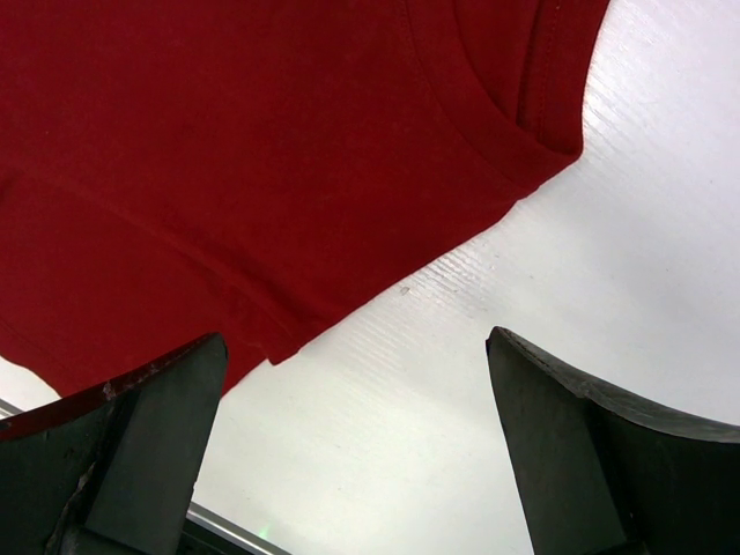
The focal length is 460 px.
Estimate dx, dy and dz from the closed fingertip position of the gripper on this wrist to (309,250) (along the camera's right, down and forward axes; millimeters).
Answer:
(-26, -34, 76)

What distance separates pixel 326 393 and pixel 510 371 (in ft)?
0.526

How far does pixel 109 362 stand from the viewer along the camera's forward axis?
27.8 centimetres

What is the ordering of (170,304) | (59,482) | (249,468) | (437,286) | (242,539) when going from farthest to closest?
(242,539)
(249,468)
(170,304)
(437,286)
(59,482)

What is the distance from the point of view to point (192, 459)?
12.1 centimetres

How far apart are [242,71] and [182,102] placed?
0.106ft

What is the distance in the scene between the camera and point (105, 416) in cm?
8.3

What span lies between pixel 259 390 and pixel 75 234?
13.2cm

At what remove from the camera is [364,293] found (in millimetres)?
232

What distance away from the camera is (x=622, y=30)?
0.171 metres

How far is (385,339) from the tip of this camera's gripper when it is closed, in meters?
0.098

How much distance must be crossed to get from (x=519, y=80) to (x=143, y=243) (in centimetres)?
19.4

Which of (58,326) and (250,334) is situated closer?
(250,334)

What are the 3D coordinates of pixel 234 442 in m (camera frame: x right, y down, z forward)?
(-0.090, 0.105, 0.297)

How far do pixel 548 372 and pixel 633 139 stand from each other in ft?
0.439

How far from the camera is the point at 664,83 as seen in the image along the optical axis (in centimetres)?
17.6

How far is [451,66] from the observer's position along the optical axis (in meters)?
0.181

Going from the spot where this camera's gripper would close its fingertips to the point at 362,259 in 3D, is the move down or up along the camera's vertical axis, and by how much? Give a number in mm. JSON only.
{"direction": "up", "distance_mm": 30}

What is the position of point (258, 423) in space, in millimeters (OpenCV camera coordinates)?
(-72, 90, 287)

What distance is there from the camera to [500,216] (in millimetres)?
202

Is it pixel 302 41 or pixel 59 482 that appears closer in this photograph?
pixel 59 482

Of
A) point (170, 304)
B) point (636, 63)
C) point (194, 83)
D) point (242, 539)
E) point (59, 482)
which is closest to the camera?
point (59, 482)

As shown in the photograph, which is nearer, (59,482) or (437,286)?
(59,482)

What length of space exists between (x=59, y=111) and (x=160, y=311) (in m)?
0.109

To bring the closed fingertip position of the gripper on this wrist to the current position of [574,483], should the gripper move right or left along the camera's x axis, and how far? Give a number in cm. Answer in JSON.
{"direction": "right", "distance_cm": 4.4}

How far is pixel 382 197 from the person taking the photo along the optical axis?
20.8 cm

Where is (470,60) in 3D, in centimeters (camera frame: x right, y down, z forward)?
(3.9, -8.7, 18.0)
